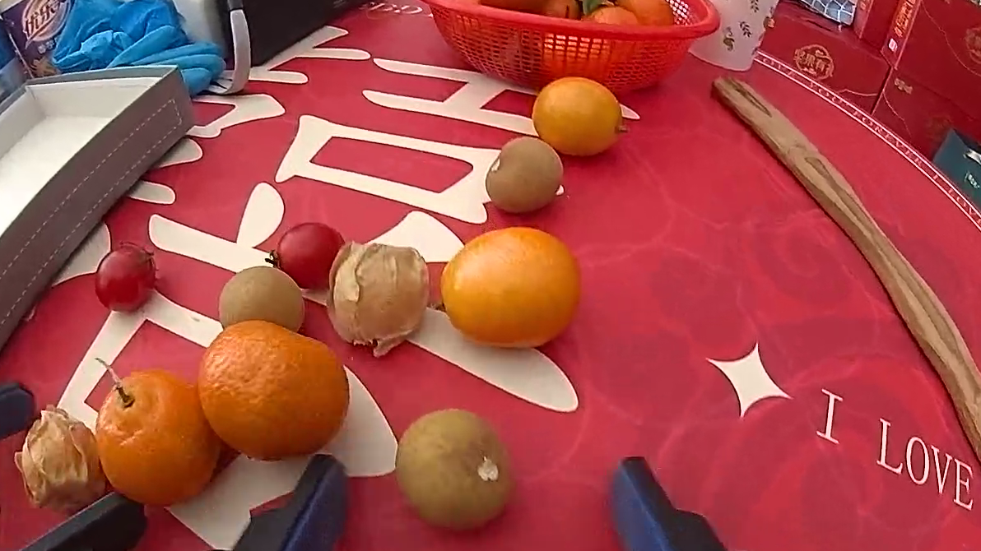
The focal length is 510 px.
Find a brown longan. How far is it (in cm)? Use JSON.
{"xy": [453, 469], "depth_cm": 10.3}
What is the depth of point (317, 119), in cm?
22.3
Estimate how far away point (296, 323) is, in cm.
13.8
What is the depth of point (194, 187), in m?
0.195
